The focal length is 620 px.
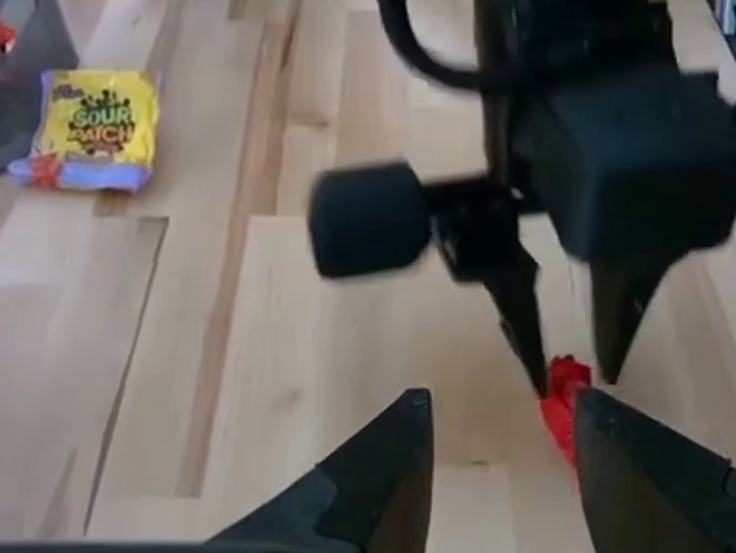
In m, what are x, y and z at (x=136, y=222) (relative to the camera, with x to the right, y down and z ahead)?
(-0.124, -0.028, 0.356)

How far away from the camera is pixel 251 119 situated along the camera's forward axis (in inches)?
15.73

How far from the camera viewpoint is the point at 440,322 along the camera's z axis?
0.30 m

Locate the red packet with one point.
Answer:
[562,416]

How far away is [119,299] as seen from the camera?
326 mm

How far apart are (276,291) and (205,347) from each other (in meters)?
0.04

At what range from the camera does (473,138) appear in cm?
37.9

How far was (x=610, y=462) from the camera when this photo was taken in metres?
0.08

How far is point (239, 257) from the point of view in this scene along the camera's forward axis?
337mm

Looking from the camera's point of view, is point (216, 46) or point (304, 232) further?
point (216, 46)

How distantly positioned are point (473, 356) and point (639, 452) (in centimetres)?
21.9

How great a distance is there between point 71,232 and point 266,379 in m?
0.14

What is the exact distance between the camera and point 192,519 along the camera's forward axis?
0.26m

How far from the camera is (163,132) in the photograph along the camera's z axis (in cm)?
39.8

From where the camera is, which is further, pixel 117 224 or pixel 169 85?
pixel 169 85

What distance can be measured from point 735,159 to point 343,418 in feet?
0.64

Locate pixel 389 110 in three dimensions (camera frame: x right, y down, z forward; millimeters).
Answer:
(15, -105, 399)
